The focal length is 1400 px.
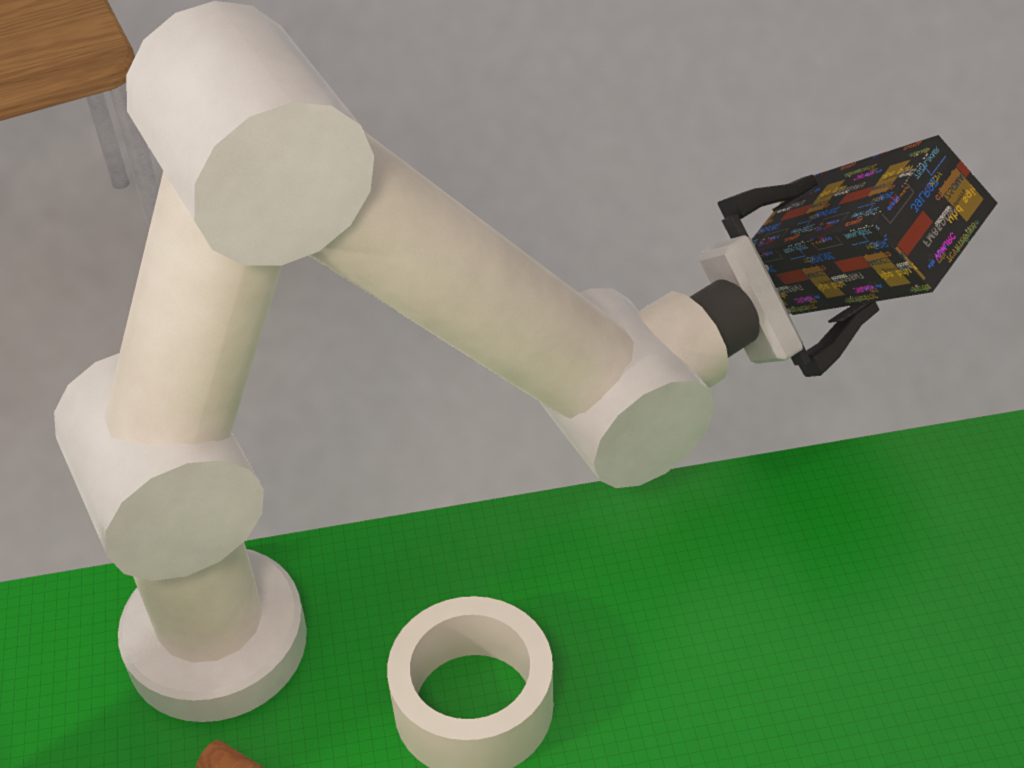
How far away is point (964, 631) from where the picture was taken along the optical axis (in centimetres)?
94.5

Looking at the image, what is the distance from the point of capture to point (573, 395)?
87.6 centimetres

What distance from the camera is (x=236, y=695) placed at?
89.7 cm

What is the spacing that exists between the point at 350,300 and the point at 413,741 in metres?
1.262

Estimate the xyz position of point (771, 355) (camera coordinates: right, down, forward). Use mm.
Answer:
(180, -20, 971)

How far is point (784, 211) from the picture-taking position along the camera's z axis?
1070 millimetres

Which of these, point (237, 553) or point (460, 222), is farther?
point (237, 553)

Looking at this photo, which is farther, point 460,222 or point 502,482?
point 502,482

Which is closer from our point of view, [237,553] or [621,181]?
[237,553]

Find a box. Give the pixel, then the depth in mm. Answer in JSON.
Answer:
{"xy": [874, 229], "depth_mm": 923}

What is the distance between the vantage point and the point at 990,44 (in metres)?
2.482

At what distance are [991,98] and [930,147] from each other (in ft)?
5.120

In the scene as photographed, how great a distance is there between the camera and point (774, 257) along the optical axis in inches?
40.90

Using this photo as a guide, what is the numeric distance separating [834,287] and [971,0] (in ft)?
5.889

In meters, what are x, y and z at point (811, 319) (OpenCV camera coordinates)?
(0.431, -0.093, 2.022)

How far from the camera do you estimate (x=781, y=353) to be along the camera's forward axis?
0.965m

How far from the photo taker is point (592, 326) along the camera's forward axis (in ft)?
2.829

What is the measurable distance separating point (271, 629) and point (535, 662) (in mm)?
177
